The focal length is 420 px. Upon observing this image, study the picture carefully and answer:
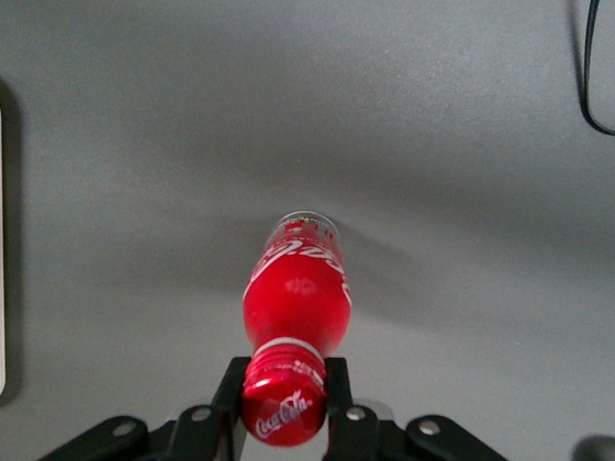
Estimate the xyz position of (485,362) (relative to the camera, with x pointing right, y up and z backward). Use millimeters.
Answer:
(138, -103, -324)

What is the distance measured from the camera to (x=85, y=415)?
0.337 meters

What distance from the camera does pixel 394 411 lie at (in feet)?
1.095

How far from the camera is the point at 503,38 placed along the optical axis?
0.271 meters

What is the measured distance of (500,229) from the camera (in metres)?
0.300

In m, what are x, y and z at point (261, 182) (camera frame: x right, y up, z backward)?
(-0.031, 0.033, -0.293)

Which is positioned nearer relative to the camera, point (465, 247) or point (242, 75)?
point (242, 75)

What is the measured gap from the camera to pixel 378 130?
0.934 feet

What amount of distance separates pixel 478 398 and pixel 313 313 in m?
0.237

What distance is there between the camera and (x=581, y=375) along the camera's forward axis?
0.326m

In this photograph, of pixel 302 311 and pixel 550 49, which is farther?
pixel 550 49

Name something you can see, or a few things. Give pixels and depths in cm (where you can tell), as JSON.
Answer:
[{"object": "coke bottle", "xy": [295, 292], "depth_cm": 16.7}, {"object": "bench", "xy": [447, 137], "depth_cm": 28.5}, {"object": "black cable", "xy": [586, 71]}]

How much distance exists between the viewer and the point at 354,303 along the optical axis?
31.3 centimetres

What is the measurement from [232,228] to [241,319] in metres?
0.070

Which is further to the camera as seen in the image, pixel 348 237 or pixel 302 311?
pixel 348 237

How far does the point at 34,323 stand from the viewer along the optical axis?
0.319 m

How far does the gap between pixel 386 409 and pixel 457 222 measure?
15.7cm

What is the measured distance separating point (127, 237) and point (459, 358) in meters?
0.264
